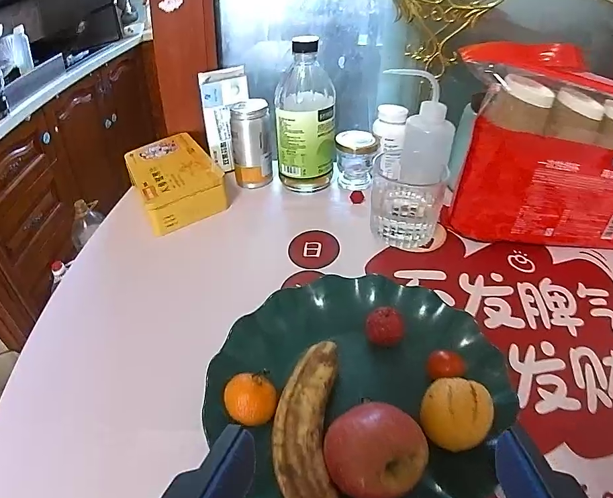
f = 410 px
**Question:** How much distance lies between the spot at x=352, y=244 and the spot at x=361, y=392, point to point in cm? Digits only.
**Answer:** 19.3

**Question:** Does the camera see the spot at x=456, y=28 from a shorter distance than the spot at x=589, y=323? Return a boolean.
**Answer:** False

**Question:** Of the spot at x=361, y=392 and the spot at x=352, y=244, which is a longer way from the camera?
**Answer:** spot at x=352, y=244

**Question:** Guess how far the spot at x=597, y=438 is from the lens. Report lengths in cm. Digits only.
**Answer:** 26.2

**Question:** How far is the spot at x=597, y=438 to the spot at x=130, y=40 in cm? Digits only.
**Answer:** 212.6

